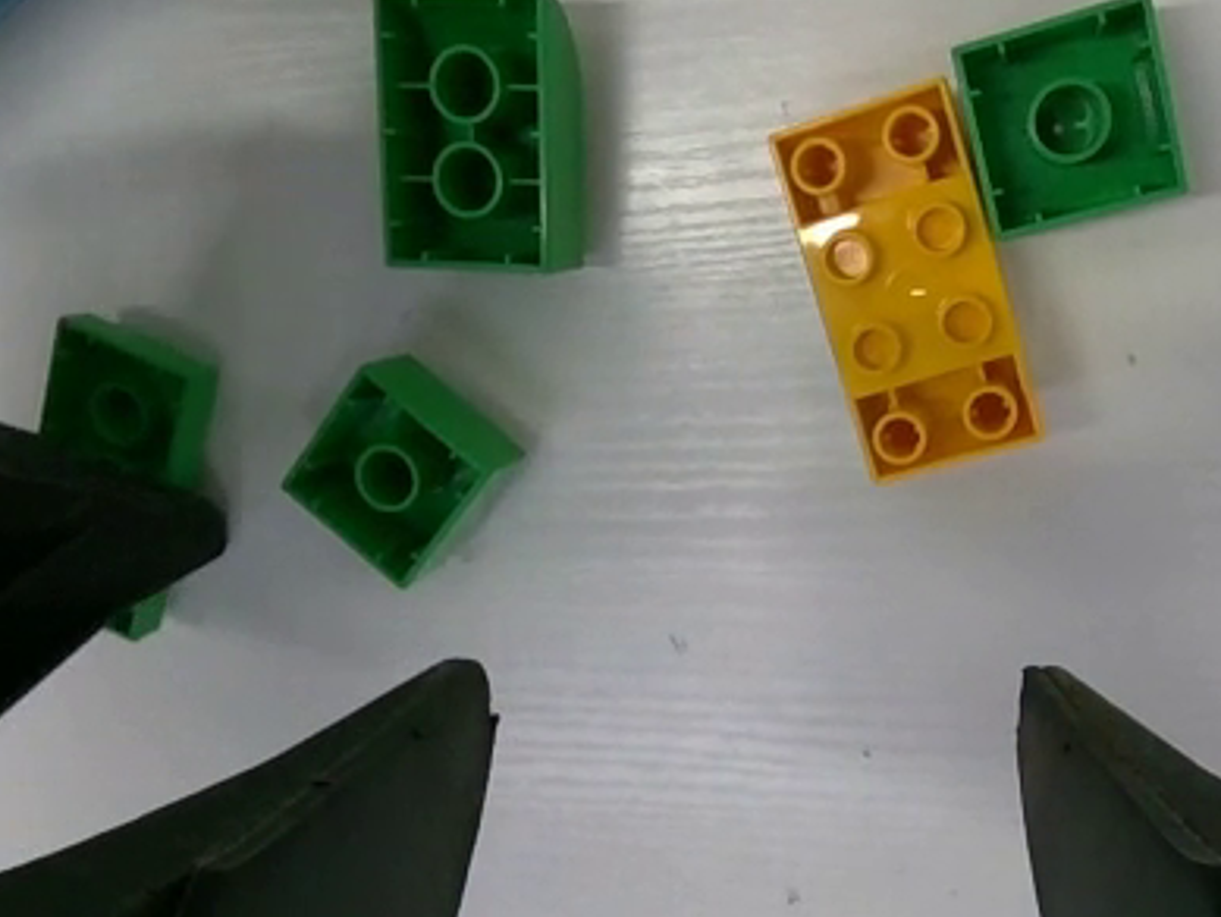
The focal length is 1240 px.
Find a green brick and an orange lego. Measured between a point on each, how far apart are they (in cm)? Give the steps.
Green brick: at (478, 70), depth ≈ 21.9 cm
Orange lego: at (877, 174), depth ≈ 20.9 cm
Offset across the image ≈ 7.4 cm
Depth offset = 21.9 - 20.9 = 1.0 cm
Total distance = sqrt(offset across the image^2 + depth offset^2) = sqrt(7.4^2 + 1.0^2) = 7.5 cm
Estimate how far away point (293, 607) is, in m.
0.271
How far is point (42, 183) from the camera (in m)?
0.256
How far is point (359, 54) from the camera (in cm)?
23.6
